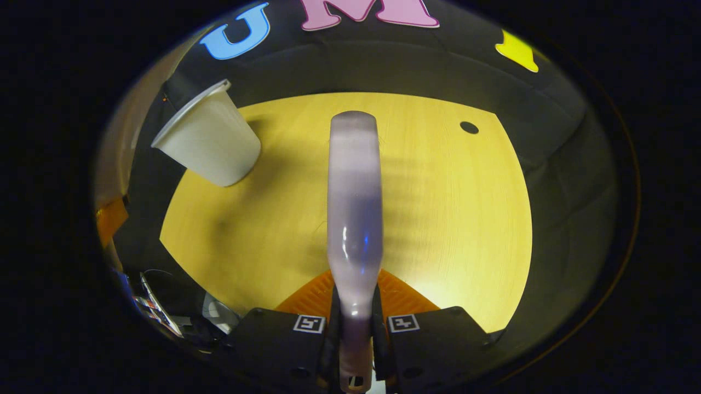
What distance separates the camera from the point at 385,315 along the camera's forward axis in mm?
73

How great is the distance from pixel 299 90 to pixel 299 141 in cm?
15.6

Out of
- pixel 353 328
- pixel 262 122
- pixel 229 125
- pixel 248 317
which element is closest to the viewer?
pixel 248 317

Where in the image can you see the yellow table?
(449, 218)

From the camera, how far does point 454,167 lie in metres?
0.18

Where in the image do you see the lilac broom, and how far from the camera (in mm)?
(354, 208), 94 mm

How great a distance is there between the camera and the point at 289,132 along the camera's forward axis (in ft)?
0.79

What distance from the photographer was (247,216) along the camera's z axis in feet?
0.63

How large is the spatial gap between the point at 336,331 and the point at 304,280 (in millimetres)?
106

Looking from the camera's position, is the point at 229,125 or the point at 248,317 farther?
the point at 229,125

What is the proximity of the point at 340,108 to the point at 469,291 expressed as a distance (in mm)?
333

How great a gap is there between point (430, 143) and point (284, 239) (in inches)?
8.67

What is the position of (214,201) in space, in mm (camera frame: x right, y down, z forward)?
(-214, 1, 213)

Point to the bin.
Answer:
(205, 139)

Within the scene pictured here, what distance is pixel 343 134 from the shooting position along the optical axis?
0.10 metres

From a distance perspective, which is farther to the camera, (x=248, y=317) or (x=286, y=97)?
(x=286, y=97)

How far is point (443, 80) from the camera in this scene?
0.588ft

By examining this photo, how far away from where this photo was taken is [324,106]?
0.26 metres

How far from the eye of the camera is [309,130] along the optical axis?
235 millimetres

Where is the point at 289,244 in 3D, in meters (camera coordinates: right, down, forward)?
(-0.065, 0.052, 0.173)
